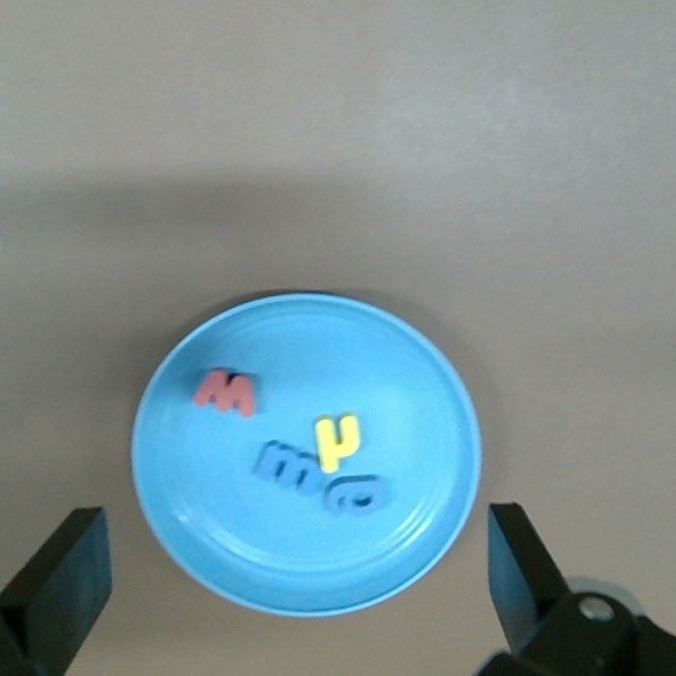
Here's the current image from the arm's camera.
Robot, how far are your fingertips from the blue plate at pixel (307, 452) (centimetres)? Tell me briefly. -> roughly 22.9 cm
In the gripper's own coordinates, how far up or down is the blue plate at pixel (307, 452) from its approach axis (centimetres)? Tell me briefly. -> The gripper should go 7.0 cm down.
